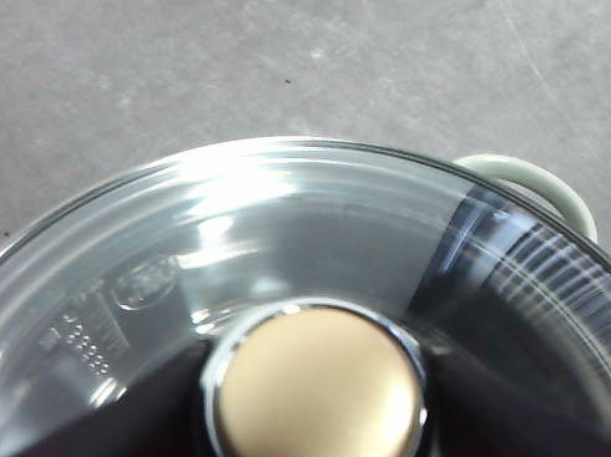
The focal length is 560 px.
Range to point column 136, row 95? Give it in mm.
Depth: 433mm.
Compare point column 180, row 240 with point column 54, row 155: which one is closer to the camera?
The closer one is point column 180, row 240.
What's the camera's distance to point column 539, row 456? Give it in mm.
About 79mm from the camera.
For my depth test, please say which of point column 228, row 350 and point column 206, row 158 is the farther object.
It would be point column 206, row 158.
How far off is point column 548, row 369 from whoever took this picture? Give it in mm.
Around 166mm.
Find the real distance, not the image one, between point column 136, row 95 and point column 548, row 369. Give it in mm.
Just about 362mm.
